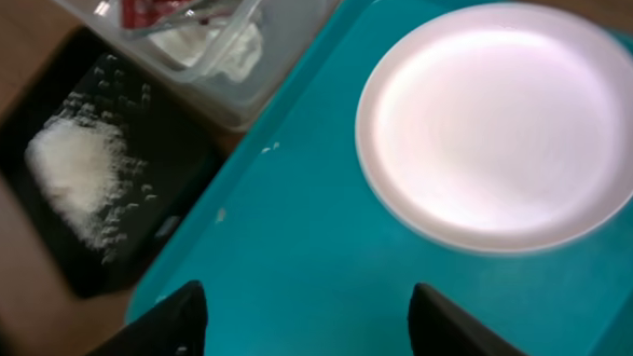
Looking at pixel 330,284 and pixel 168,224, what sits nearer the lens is pixel 330,284.
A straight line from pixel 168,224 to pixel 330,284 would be 15.6 centimetres long.
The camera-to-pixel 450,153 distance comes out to 26.8 centimetres.
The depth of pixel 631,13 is 25.9 centimetres.
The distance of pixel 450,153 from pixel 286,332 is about 18.7 centimetres.
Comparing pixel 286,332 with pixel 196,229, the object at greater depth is pixel 196,229.
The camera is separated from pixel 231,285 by 29.7 centimetres.
